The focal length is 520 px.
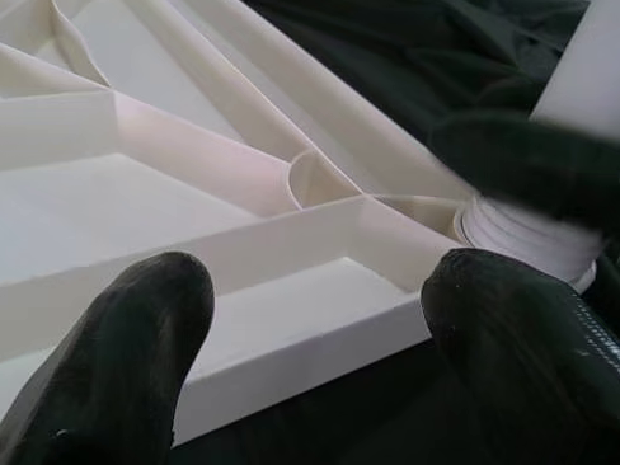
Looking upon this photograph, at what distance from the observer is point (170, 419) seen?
7.6 centimetres

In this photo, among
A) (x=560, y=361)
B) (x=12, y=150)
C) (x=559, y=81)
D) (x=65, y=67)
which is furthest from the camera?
(x=65, y=67)

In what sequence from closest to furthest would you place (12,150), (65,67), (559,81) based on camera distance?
1. (559,81)
2. (12,150)
3. (65,67)

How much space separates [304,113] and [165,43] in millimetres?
67

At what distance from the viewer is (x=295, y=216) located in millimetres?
114

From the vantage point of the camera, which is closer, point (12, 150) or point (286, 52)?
point (12, 150)

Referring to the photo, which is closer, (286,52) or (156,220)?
(156,220)

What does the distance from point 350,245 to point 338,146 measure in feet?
0.162

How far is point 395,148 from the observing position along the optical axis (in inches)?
6.09

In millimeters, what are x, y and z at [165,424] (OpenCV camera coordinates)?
(-20, 27, 71)

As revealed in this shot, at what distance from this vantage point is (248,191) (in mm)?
136

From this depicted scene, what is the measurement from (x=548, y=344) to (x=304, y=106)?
0.447 feet

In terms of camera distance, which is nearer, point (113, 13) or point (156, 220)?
point (156, 220)

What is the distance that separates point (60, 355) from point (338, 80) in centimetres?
13.1

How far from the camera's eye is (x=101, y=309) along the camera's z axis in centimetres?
6.9

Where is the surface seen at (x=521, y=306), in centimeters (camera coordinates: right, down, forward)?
(2.8, 1.0, 7.1)

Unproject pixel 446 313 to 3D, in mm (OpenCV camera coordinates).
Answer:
(24, 14, 94)

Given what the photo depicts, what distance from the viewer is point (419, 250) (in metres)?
0.120

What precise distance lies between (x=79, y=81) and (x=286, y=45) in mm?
78

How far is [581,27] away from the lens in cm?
9.1

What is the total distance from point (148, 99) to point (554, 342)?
15.0cm

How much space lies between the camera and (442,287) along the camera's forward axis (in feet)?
0.313

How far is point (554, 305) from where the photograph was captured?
6.9cm
